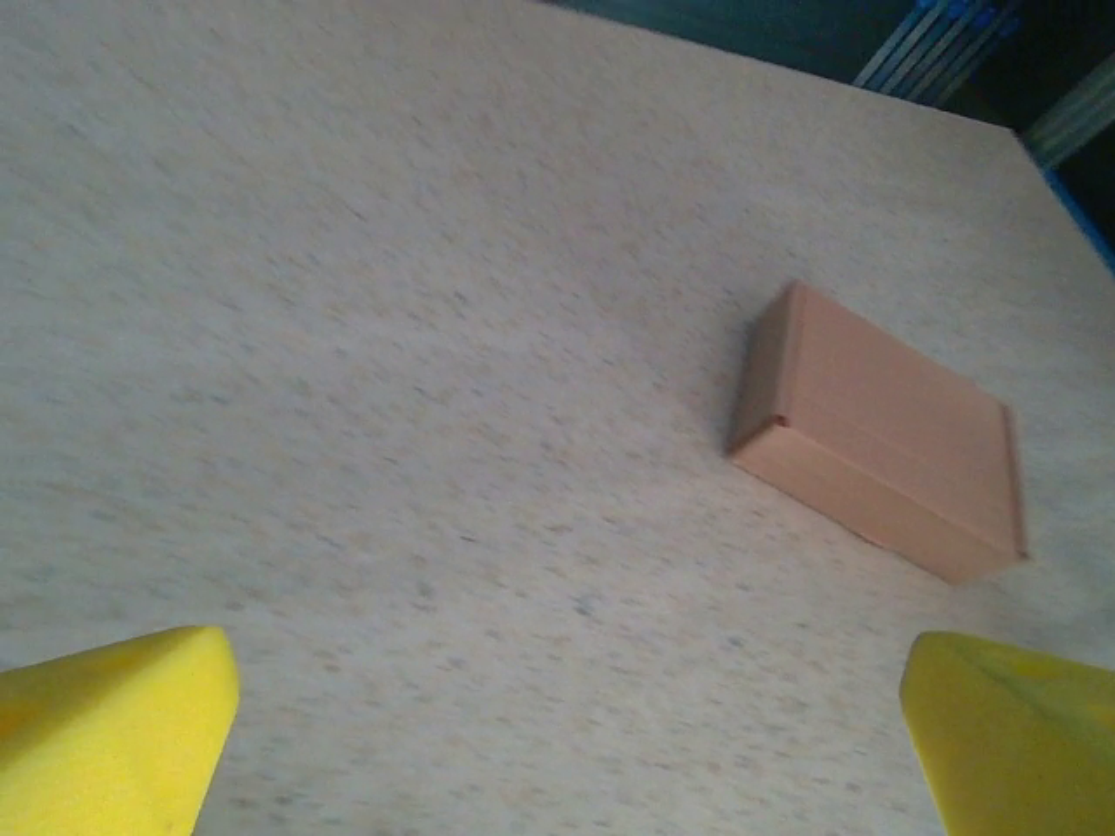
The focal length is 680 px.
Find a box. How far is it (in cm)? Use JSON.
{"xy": [889, 443], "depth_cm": 33.1}
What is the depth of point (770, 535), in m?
0.329
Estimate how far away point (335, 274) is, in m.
0.303
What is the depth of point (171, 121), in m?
0.308
